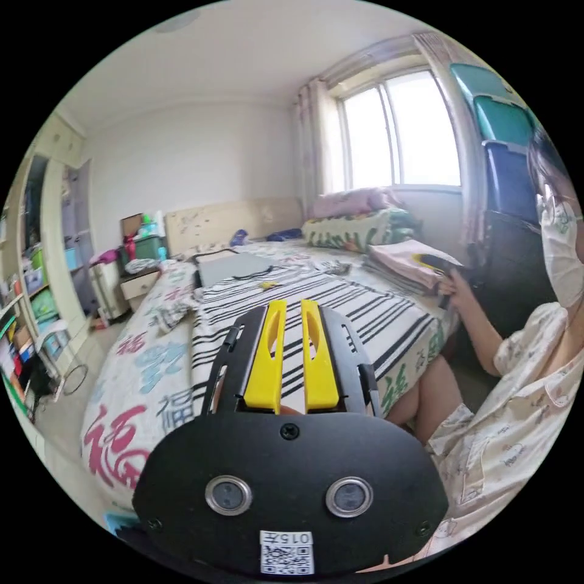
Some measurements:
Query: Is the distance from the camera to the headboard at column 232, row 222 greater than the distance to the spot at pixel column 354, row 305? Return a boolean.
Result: True
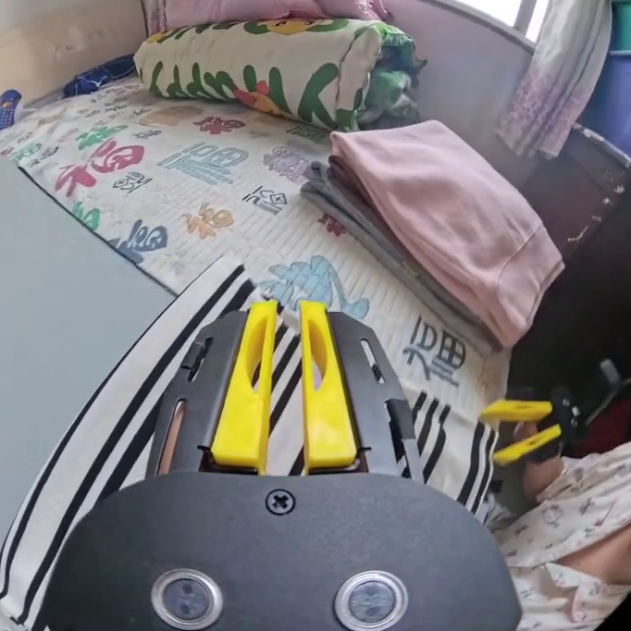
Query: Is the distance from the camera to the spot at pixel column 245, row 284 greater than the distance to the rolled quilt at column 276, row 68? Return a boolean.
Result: False
